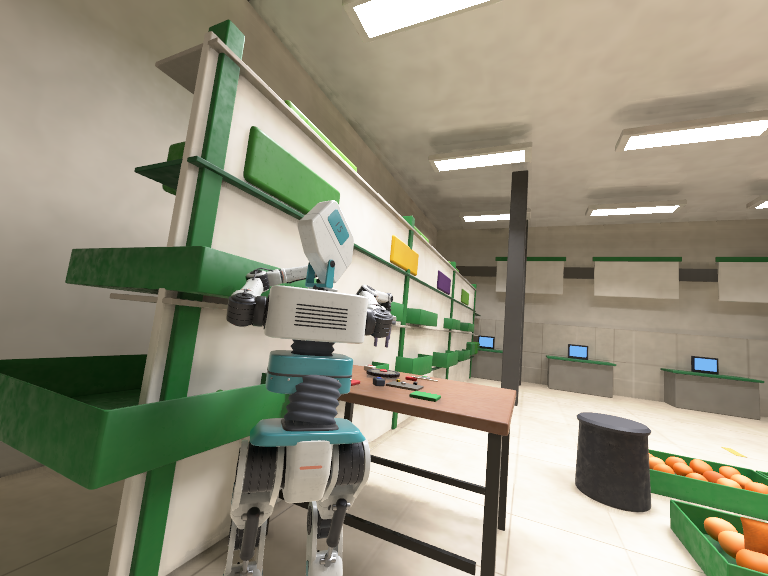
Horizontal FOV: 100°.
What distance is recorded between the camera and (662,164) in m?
5.678

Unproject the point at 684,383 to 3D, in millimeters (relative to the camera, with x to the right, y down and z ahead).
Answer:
(6355, 2020, 6821)

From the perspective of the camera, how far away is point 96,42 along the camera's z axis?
89.63 inches

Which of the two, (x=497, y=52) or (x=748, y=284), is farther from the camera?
(x=748, y=284)

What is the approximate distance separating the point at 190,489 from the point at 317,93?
189.82 inches

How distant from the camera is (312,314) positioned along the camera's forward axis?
1.028m

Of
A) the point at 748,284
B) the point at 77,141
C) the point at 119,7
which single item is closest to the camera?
the point at 77,141

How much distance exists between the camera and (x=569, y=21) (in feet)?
10.888

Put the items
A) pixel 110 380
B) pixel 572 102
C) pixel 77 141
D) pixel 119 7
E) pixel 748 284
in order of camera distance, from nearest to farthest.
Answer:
pixel 110 380 < pixel 77 141 < pixel 119 7 < pixel 572 102 < pixel 748 284

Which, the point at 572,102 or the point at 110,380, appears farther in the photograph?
the point at 572,102

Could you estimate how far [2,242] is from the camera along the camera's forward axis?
1.909 metres

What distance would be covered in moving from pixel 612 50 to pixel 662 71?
0.770m

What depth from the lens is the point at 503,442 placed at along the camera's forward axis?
1954 millimetres

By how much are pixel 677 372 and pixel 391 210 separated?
7593 millimetres

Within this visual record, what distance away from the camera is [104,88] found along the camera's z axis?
2.329 metres

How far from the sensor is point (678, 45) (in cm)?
346.3

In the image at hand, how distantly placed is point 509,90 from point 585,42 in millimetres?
949

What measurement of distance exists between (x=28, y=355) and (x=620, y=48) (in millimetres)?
5939

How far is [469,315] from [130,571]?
740.1 centimetres

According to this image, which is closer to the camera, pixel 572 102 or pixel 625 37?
pixel 625 37

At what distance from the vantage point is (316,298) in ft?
3.404

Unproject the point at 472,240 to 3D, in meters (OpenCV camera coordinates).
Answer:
(2.769, -1.486, 10.093)

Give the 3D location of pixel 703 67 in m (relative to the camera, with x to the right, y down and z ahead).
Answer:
(3.663, -2.528, 3.698)
